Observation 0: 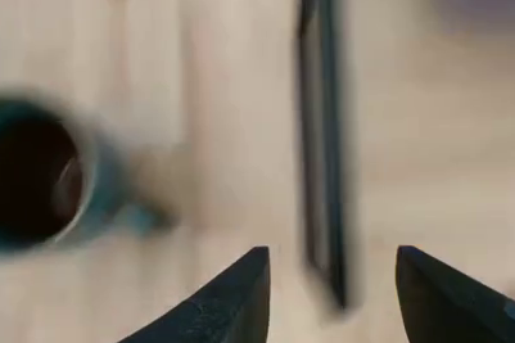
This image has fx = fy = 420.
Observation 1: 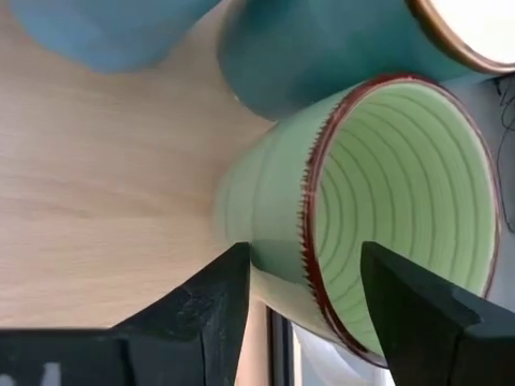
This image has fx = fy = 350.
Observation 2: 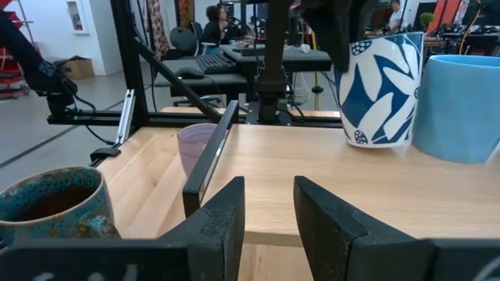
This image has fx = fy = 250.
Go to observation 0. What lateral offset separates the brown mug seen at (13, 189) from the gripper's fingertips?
Left by 20.3 cm
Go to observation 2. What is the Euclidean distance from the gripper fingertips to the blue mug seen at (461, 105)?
24.4 cm
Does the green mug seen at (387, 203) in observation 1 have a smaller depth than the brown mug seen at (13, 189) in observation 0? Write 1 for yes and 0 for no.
1
